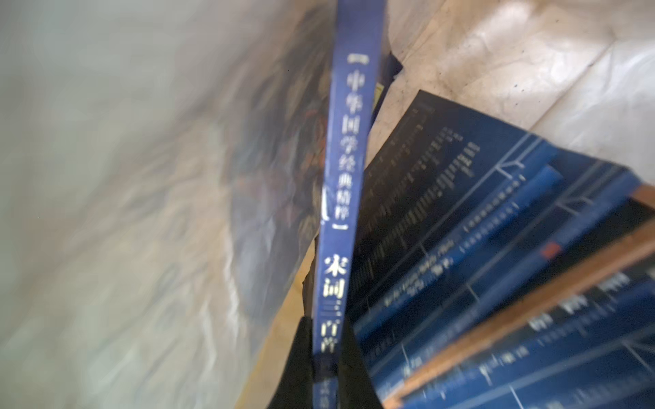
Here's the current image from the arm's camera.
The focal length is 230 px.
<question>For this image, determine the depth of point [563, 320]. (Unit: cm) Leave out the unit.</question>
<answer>9.4</answer>
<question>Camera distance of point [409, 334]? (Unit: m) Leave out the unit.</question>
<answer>0.124</answer>
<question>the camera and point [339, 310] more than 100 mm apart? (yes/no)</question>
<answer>No</answer>
